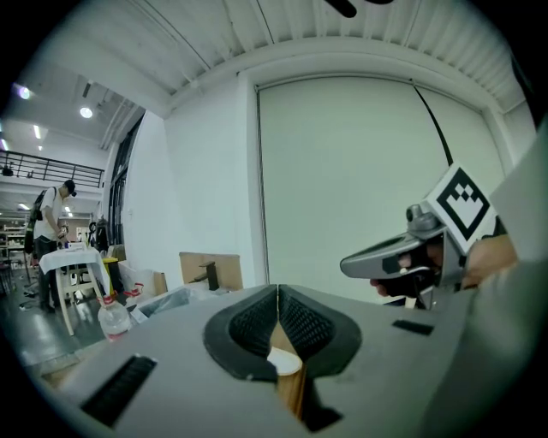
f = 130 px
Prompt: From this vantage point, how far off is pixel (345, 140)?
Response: Around 79.5 cm

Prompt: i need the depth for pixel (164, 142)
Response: Around 111.6 cm

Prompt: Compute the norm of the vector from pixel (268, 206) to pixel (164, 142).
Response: Around 151.0 cm

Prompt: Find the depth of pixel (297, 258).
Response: Around 84.8 cm

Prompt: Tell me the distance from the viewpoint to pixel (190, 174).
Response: Around 94.2 cm

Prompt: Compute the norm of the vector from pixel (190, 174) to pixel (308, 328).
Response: Around 122.0 cm

